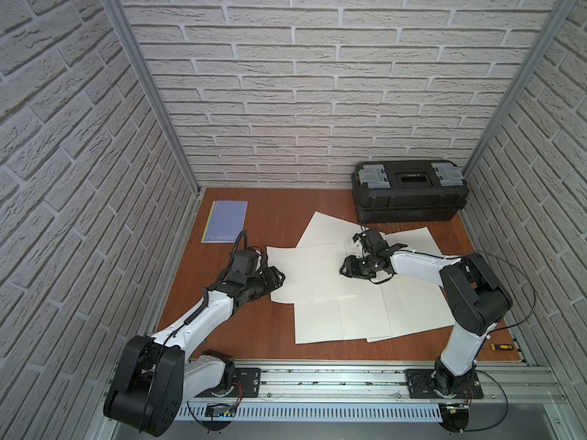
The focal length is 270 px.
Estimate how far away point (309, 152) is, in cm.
113.3
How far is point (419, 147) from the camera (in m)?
1.108
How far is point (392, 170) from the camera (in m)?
1.062
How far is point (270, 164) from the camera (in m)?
1.167
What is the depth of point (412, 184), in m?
1.001
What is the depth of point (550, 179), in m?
0.776
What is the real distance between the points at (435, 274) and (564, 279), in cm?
45.6
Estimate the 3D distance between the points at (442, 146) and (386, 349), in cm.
80.1
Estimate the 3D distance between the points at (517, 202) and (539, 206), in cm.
9.1
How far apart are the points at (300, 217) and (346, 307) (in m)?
0.419
